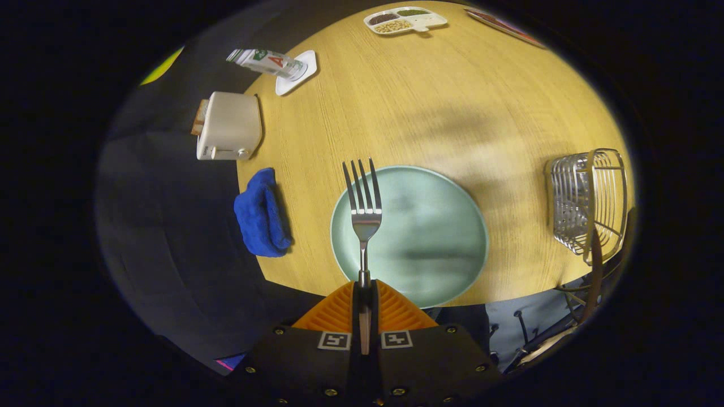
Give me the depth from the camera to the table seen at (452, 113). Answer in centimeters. Close to 17.7 centimeters.
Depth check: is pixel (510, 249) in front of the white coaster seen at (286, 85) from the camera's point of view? yes
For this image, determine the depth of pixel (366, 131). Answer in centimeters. Somewhere near 23.9 centimeters.
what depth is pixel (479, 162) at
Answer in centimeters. About 17.5 centimeters.
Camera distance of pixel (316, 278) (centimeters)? The camera is 34.3 centimeters from pixel (316, 278).
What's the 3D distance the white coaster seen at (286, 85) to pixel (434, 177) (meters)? approx 0.397 meters
